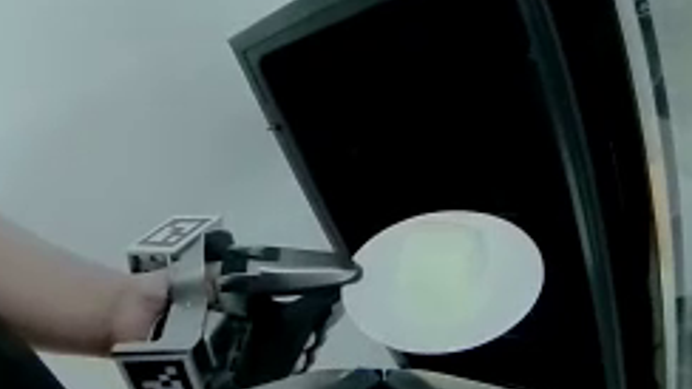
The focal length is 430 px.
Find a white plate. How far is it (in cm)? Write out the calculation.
Pixel: (449, 279)
Opposite edges: (443, 214), (443, 353)
Apparent size = 353 - 214 = 139 px
True size ≈ 10.5 cm
Depth = focal length × true size / apparent size = 430 × 10.5 / 139 = 32.5 cm
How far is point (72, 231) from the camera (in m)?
0.614
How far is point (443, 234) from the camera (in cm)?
32.8
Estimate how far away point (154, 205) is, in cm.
69.6
